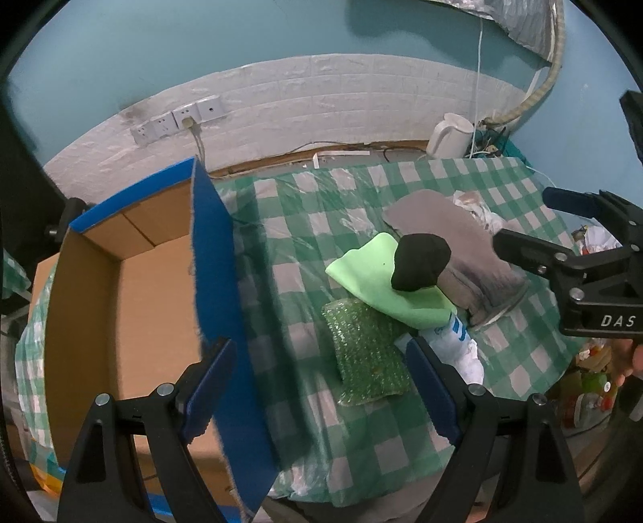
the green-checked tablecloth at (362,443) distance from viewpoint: 19 centimeters.
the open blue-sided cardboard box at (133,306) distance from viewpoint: 26 centimeters.
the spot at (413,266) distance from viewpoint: 24 centimeters.
